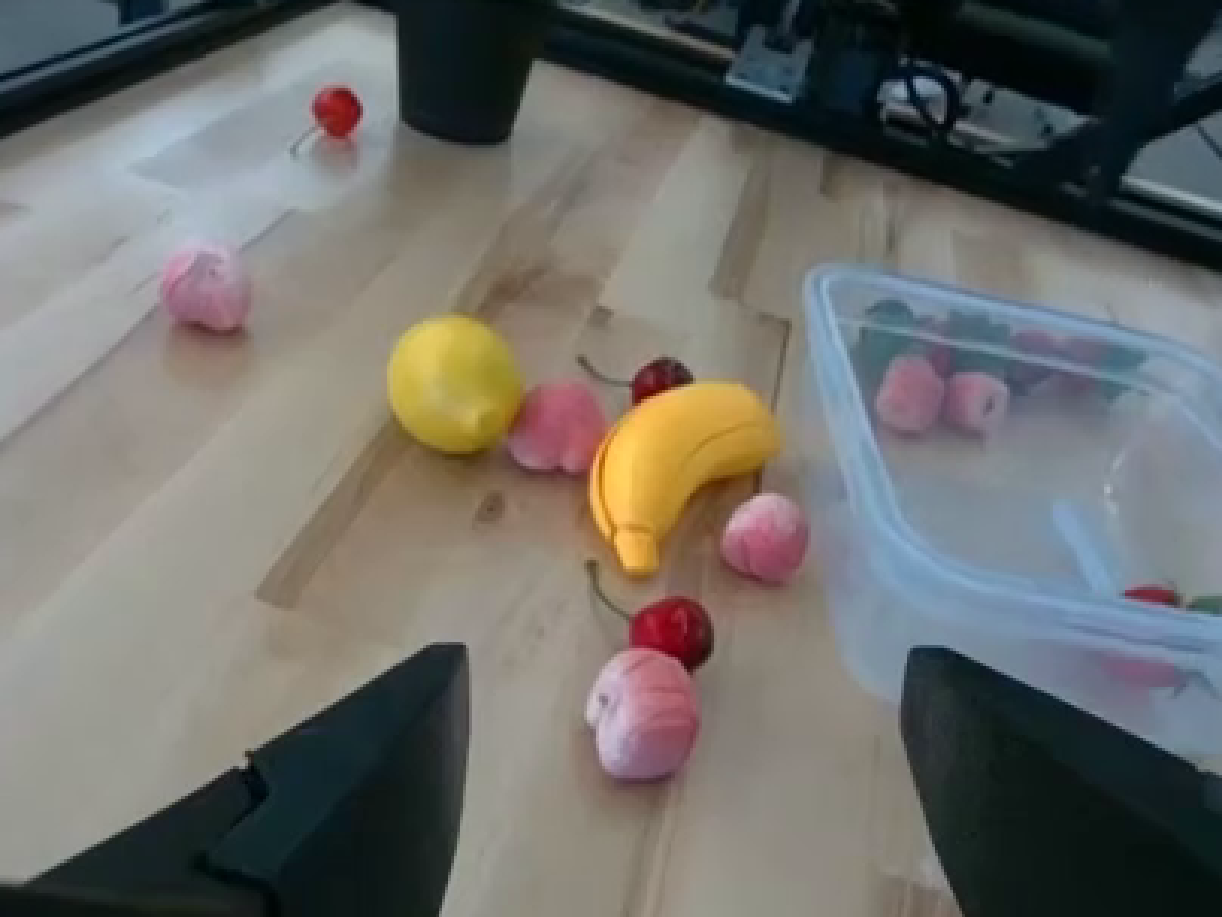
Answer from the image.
If a finger tracing straight across the picture must touch the banana before the lemon, does it start from the left or right? right
To keep the lemon from colliding with the banana, which sideways direction in the image should it not be moved, right or left? right
